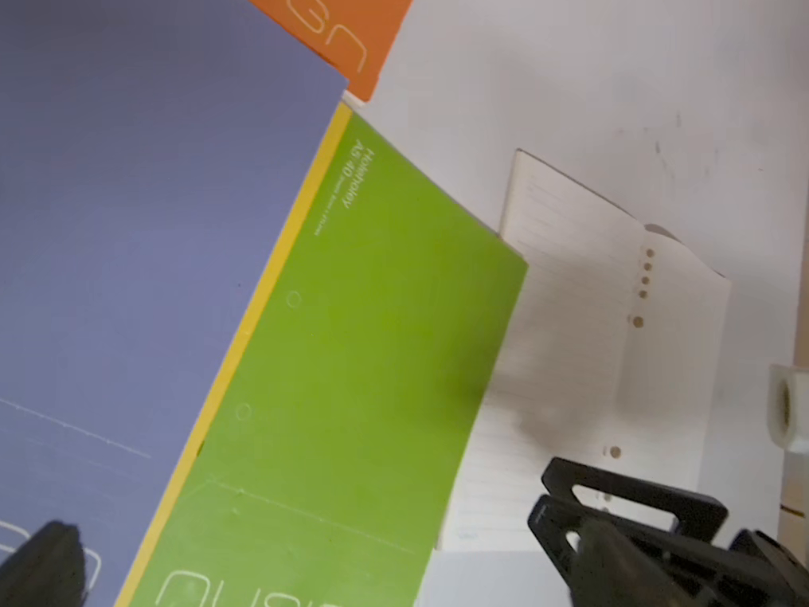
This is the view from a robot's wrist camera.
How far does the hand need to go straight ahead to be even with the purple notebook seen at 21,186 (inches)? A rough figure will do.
Around 4 inches forward.
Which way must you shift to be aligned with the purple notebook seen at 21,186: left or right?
I'd say left.
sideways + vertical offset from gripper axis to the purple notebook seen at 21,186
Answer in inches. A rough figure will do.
It's 4 inches left and 1 inch up.
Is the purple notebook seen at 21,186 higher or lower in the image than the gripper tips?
In the image, the purple notebook seen at 21,186 appears higher than the gripper tips.
